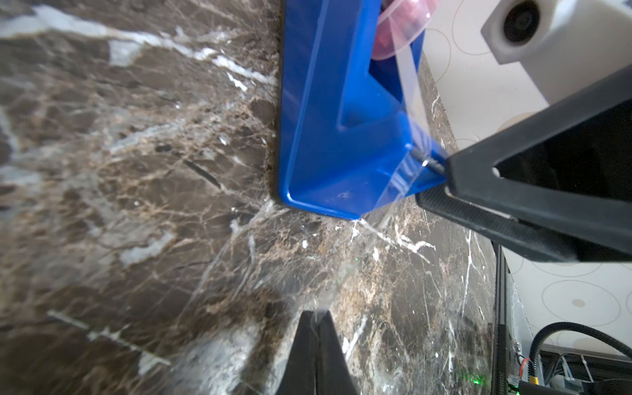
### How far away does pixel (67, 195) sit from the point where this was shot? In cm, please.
roughly 6.4cm

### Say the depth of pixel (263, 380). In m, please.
roughly 0.090m

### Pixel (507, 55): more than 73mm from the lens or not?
yep

